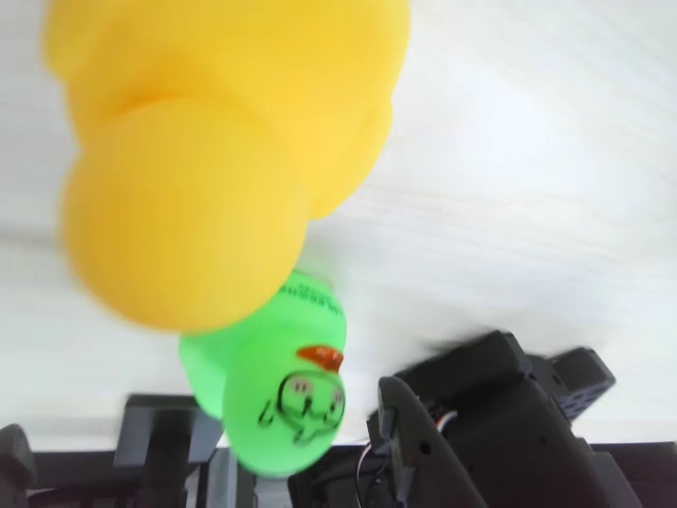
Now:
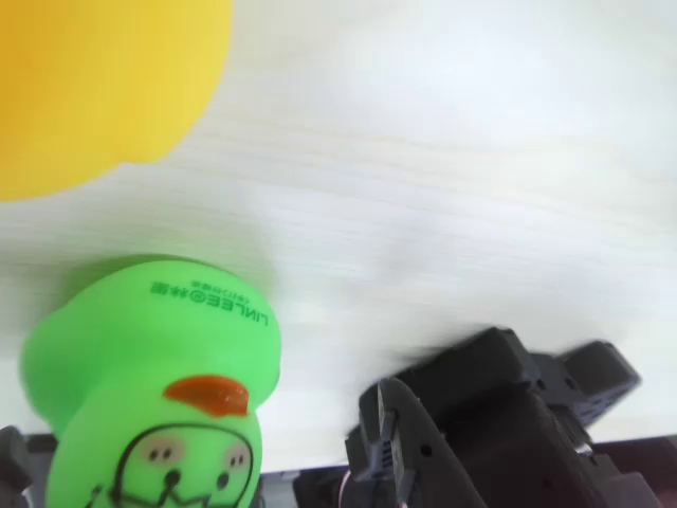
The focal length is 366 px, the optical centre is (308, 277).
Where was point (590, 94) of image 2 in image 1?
[585, 172]
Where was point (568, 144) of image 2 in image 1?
[564, 210]
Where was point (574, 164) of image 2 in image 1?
[570, 225]
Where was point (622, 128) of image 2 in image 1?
[611, 198]
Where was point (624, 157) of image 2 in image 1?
[613, 220]
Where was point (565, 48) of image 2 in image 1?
[564, 138]
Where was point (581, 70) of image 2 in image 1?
[577, 154]
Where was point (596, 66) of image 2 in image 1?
[590, 151]
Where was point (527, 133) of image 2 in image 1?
[530, 202]
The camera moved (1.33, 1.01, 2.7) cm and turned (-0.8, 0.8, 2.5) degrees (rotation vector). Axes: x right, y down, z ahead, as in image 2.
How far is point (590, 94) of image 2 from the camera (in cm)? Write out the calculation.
Same point in image 1: (585, 172)
Lens distortion: small
Corrected for the turn = (585, 172) rotated by (0.8, -0.8, -2.5) degrees = (573, 156)
Disparity in y = 156 - 94 = 62 px
Pixels from centre = 156 - 277 = -121 px
Depth = (focal length · move down - pixels from centre · move ahead) / disparity = (366 · 1.01 - (-121) · 2.7) / 62 = (369.66 - (-326.7)) / 62 = 696.36 / 62 = 11.2 cm
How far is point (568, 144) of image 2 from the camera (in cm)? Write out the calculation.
Same point in image 1: (564, 210)
Lens distortion: small
Corrected for the turn = (564, 210) rotated by (0.8, -0.8, -2.5) degrees = (554, 194)
Disparity in y = 194 - 144 = 50 px
Pixels from centre = 194 - 277 = -83 px
Depth = (focal length · move down - pixels from centre · move ahead) / disparity = (366 · 1.01 - (-83) · 2.7) / 50 = (369.66 - (-224.1)) / 50 = 593.76 / 50 = 11.9 cm
